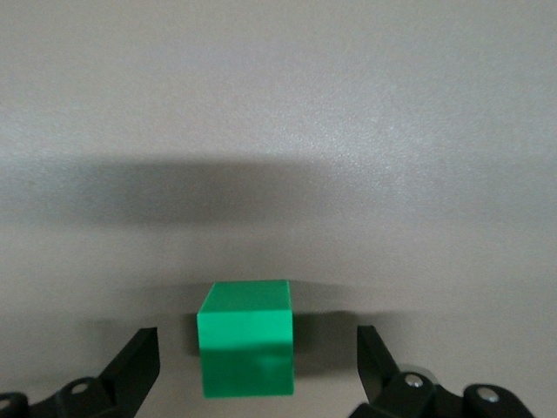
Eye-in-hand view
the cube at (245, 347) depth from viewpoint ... 4.8 in
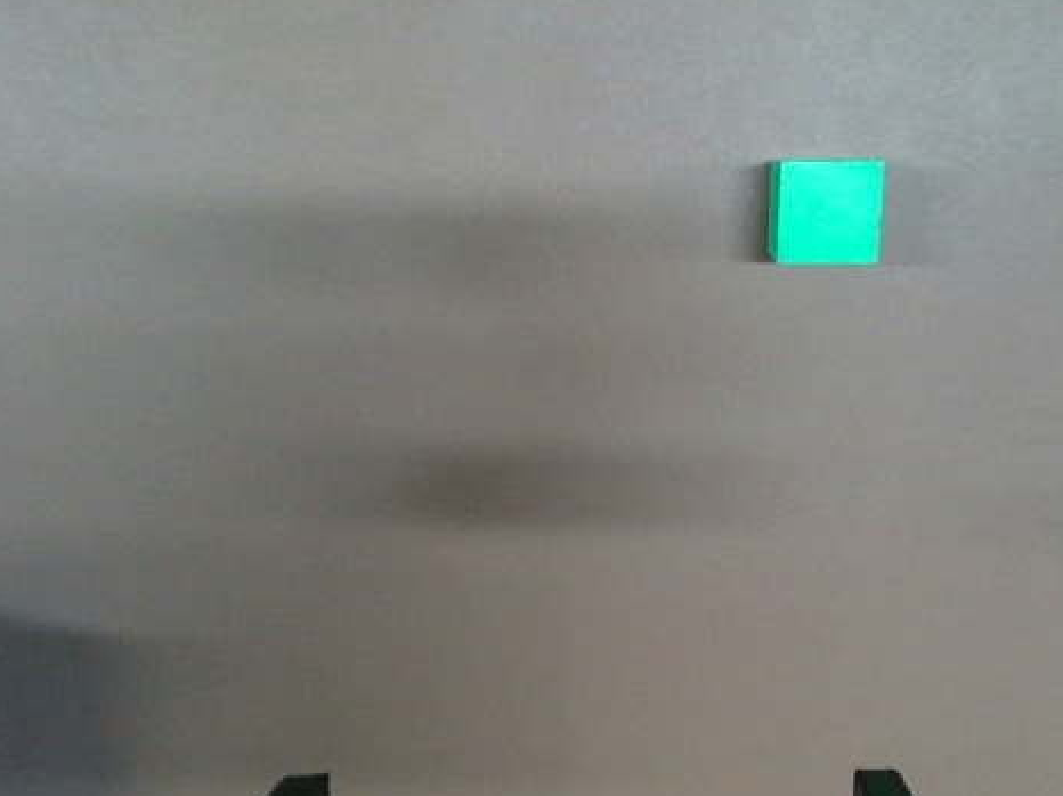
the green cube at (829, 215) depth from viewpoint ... 12.0 in
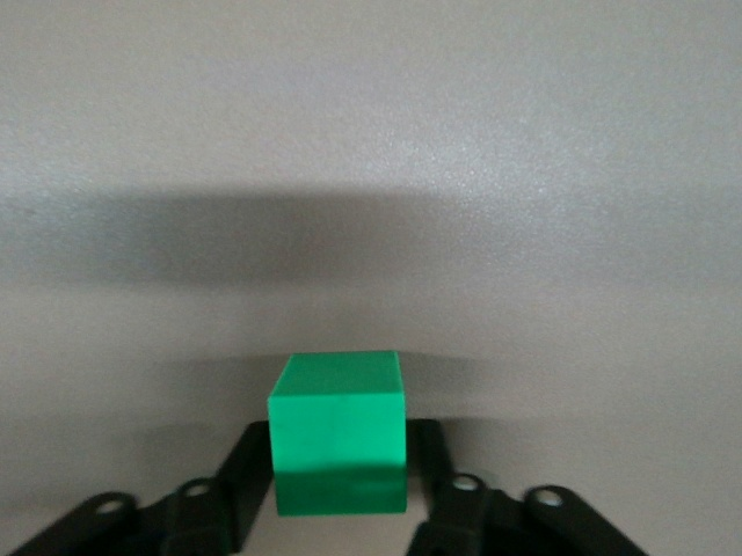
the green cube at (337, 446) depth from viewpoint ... 4.5 in
